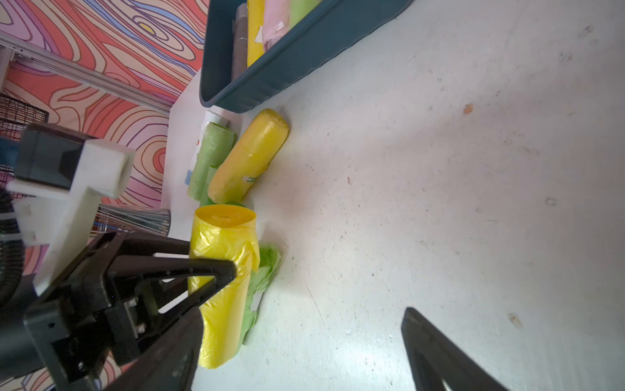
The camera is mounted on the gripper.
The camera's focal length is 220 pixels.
In a y-up frame laid over the photo, is the y component of the offset vector from the pink roll at (274, 25) toward the labelled yellow roll at (250, 156) negative or positive? negative
Sweeping right in the camera image, does the gripper travel away from or toward the labelled yellow roll at (250, 156)? away from
